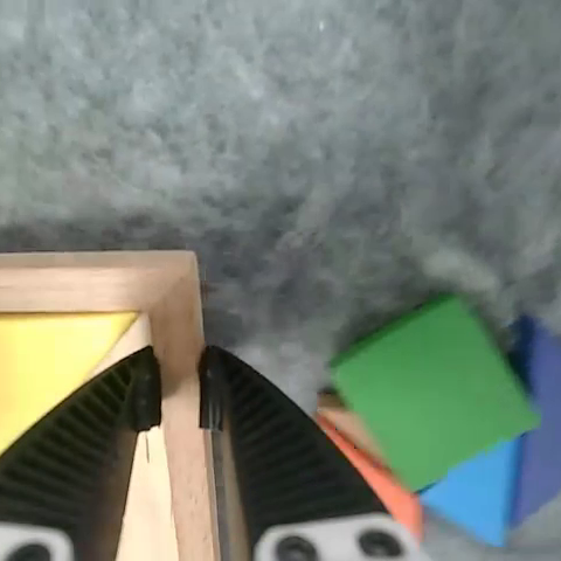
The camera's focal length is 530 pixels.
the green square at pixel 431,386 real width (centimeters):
3.4
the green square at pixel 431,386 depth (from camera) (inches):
4.8
